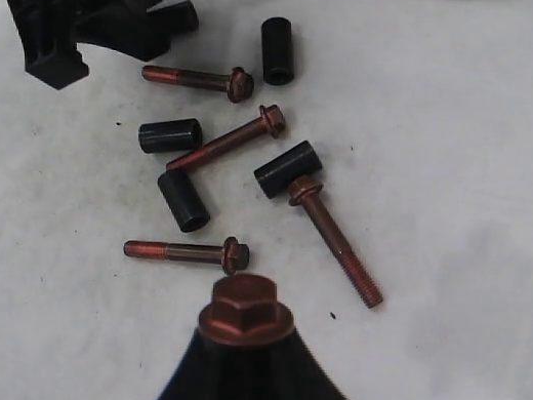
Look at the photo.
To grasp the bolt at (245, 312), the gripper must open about 1.8 centimeters.
